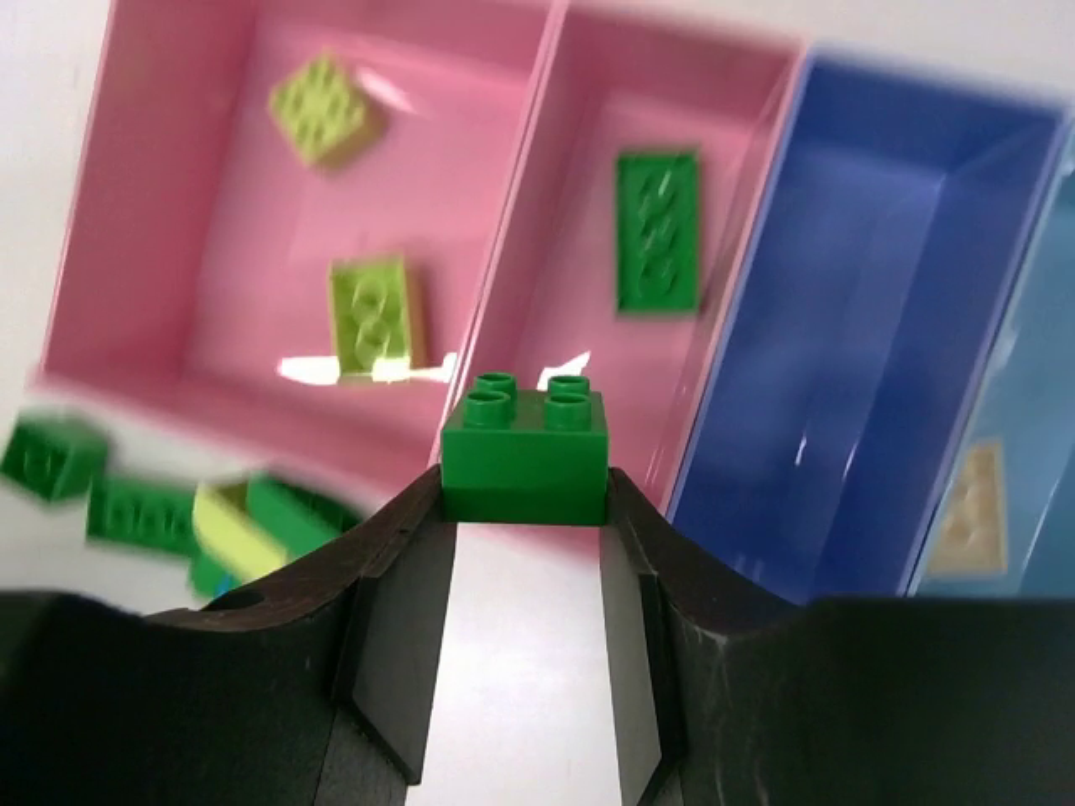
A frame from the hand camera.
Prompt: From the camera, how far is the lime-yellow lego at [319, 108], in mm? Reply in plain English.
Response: The depth of the lime-yellow lego at [319, 108] is 260 mm.

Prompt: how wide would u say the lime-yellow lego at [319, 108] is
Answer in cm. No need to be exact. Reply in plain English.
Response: The width of the lime-yellow lego at [319, 108] is 4 cm.

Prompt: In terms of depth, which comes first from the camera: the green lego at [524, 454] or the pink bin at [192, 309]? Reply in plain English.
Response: Between the green lego at [524, 454] and the pink bin at [192, 309], the one closer to the camera is the green lego.

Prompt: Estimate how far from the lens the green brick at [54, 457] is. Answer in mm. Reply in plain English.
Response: The green brick at [54, 457] is at a depth of 289 mm.

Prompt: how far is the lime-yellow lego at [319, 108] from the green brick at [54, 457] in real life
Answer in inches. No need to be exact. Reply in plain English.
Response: Straight-line distance, the green brick at [54, 457] to the lime-yellow lego at [319, 108]: 8 in.

